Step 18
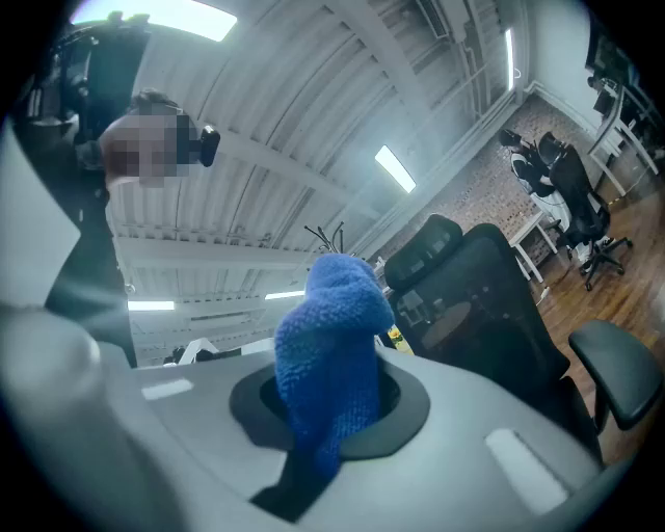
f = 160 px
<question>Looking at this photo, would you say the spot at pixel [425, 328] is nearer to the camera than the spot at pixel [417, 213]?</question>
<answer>Yes.</answer>
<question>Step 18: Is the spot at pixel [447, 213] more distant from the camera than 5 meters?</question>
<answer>No.</answer>
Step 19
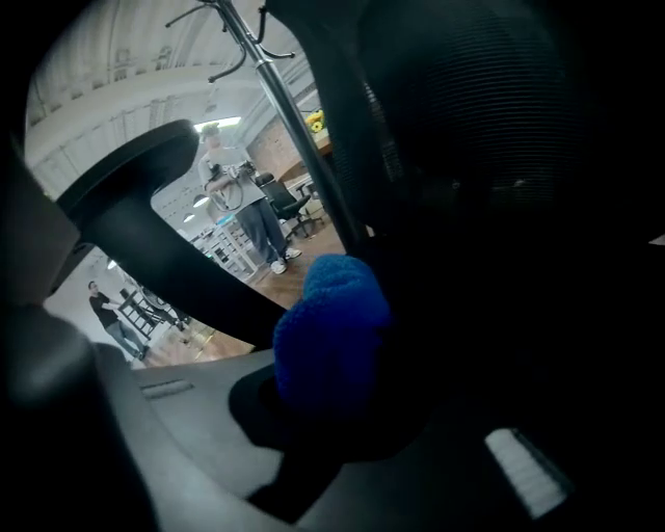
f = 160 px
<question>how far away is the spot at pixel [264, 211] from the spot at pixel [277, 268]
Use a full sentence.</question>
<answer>The Euclidean distance from the spot at pixel [277, 268] to the spot at pixel [264, 211] measures 0.58 meters.</answer>
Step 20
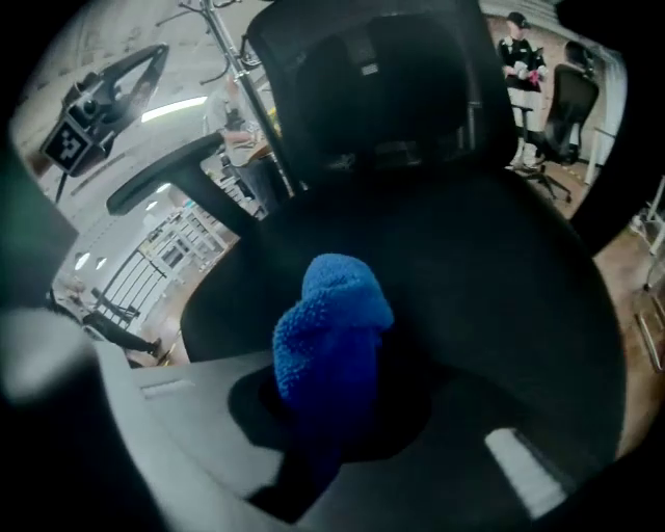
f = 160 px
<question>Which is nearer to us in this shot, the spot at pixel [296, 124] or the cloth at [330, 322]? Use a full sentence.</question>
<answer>Of the spot at pixel [296, 124] and the cloth at [330, 322], the lower depth value goes to the cloth at [330, 322].</answer>
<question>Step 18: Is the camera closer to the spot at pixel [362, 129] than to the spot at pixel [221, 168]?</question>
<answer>No.</answer>
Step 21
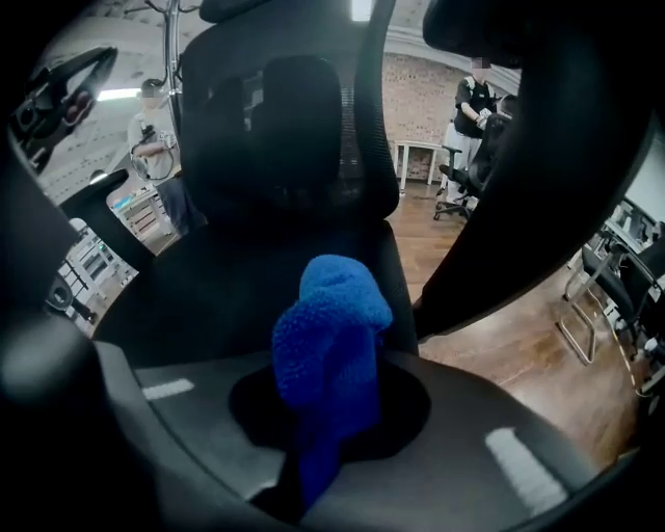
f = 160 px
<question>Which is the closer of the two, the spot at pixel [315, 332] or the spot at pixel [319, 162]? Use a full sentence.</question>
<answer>Comparing how far the spot at pixel [315, 332] and the spot at pixel [319, 162] are from the camera, the nearer is the spot at pixel [315, 332].</answer>
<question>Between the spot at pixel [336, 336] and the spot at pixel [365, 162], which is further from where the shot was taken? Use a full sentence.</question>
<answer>Checking the spot at pixel [365, 162] against the spot at pixel [336, 336], the farther from the camera turns out to be the spot at pixel [365, 162].</answer>
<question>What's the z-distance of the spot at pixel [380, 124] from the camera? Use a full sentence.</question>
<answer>The camera depth at the spot at pixel [380, 124] is 0.19 meters.</answer>
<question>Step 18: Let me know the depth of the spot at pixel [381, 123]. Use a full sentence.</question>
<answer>From the lens, the spot at pixel [381, 123] is about 1.57 meters away.</answer>
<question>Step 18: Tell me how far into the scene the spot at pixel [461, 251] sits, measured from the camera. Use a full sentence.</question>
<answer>The spot at pixel [461, 251] sits 0.42 meters from the camera.</answer>
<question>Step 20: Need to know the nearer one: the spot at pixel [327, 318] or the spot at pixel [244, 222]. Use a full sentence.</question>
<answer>Measured from the camera, the closer of the spot at pixel [327, 318] and the spot at pixel [244, 222] is the spot at pixel [327, 318].</answer>
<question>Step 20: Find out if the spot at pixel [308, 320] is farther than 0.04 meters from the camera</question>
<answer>Yes.</answer>
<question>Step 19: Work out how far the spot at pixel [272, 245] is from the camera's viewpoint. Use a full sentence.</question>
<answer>From the look of it, the spot at pixel [272, 245] is 1.52 meters from the camera.</answer>
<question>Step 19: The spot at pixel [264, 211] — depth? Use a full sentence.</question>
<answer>The z-distance from the camera to the spot at pixel [264, 211] is 1.38 meters.</answer>
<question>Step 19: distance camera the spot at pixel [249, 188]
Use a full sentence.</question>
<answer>The spot at pixel [249, 188] appears at a camera distance of 1.23 meters.</answer>
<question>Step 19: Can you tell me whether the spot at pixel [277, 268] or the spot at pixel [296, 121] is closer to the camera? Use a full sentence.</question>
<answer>Measured from the camera, the closer of the spot at pixel [277, 268] and the spot at pixel [296, 121] is the spot at pixel [296, 121].</answer>
